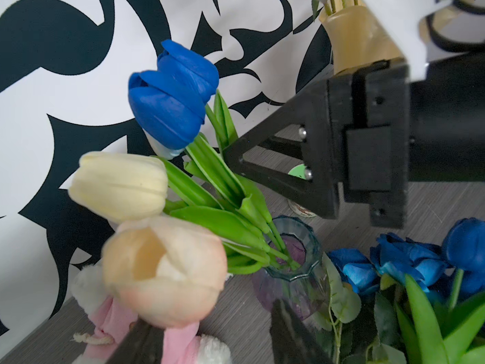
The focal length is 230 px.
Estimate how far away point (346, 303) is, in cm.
26.0
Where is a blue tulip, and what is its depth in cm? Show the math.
Pixel: (469, 241)
Edges: (465, 270), (472, 218)
Size in the image = √((472 - 465)² + (270 - 218)²) = 52 px
True size ≈ 4.5 cm
Distance from the camera = focal length × true size / size in the image = 230 × 4.5 / 52 = 19.9 cm
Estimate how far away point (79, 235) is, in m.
0.378
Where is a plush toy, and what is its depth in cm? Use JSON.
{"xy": [195, 356], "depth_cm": 27.1}
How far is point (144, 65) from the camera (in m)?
0.320
